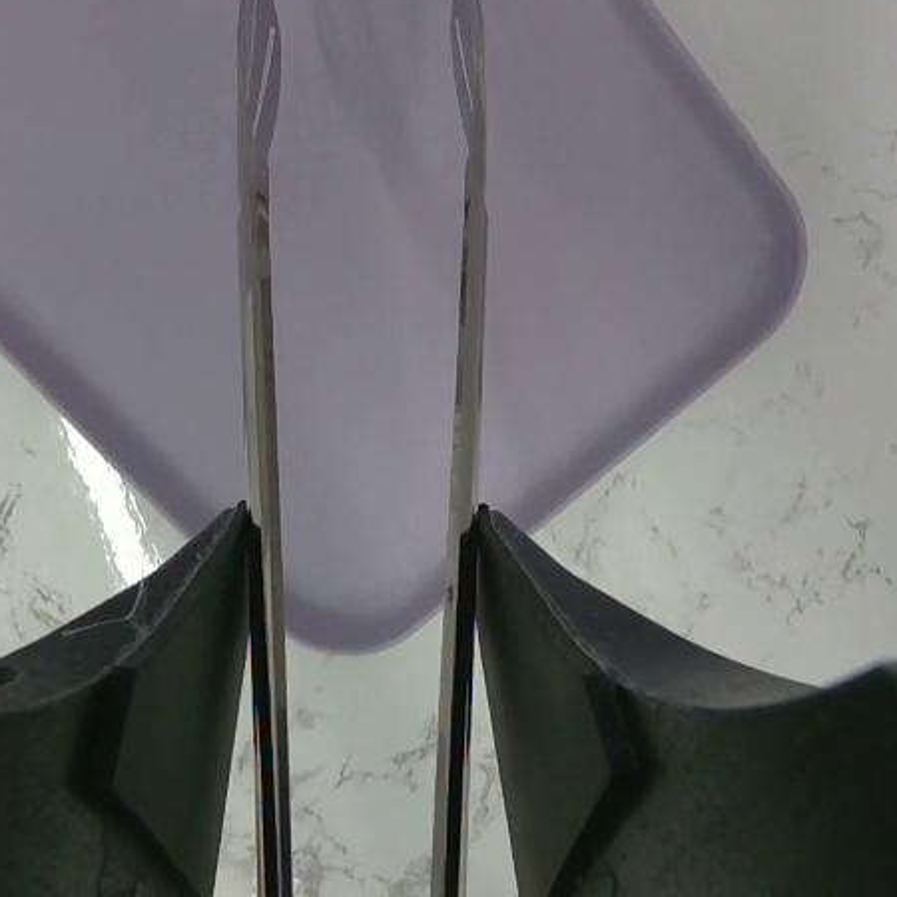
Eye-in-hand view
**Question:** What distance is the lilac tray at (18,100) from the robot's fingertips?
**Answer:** About 186 mm.

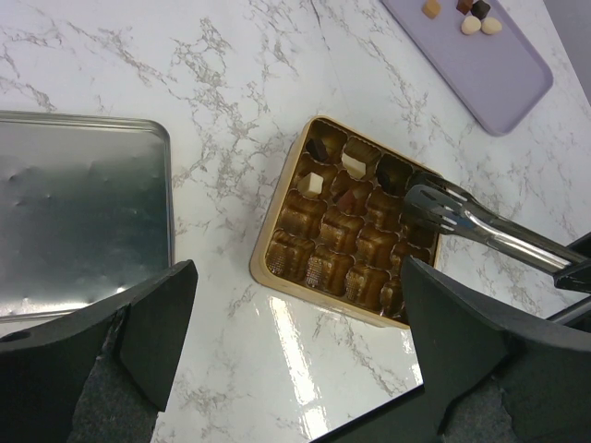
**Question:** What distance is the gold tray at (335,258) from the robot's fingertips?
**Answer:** About 237 mm.

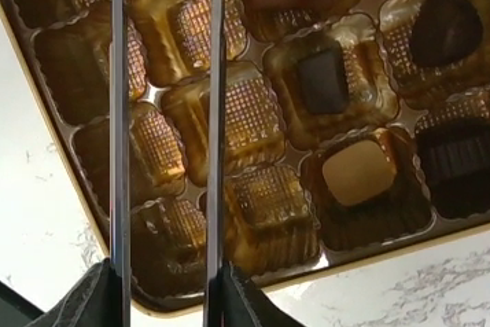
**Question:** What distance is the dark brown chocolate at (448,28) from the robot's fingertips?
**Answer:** About 146 mm.

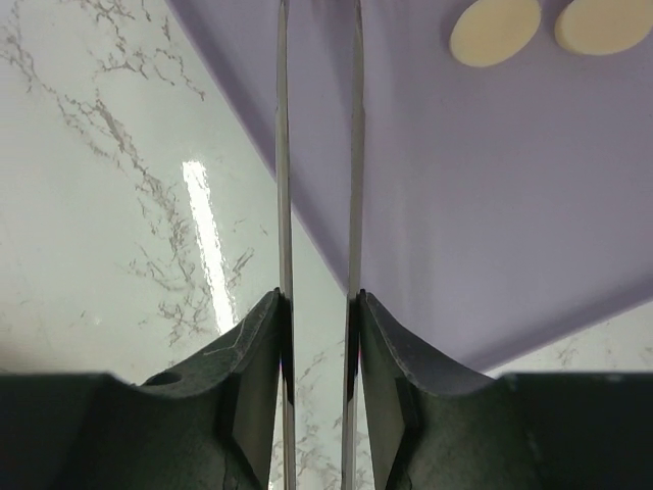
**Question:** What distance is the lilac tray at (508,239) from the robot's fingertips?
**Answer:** About 126 mm.

